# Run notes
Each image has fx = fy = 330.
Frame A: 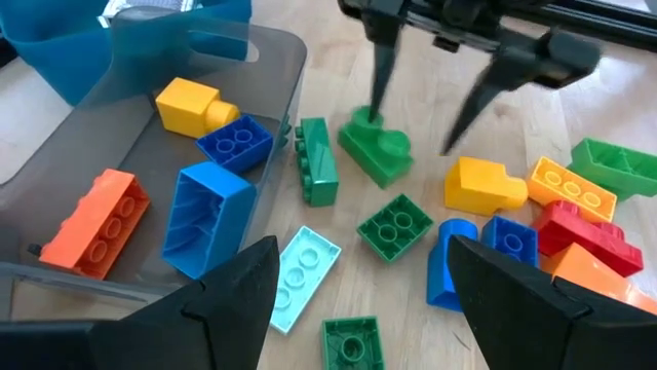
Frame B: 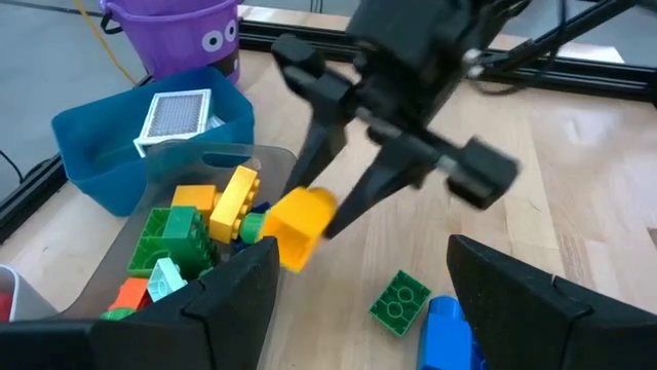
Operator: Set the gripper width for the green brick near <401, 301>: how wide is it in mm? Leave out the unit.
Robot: 33
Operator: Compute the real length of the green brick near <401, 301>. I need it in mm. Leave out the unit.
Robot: 47
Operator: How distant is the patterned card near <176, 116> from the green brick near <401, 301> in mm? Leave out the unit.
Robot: 300
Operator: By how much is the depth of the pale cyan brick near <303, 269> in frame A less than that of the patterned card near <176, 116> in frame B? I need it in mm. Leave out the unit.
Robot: 150
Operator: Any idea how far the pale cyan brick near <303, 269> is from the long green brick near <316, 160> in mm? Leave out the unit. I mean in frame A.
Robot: 79
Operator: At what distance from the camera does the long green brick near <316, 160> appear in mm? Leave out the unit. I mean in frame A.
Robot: 244
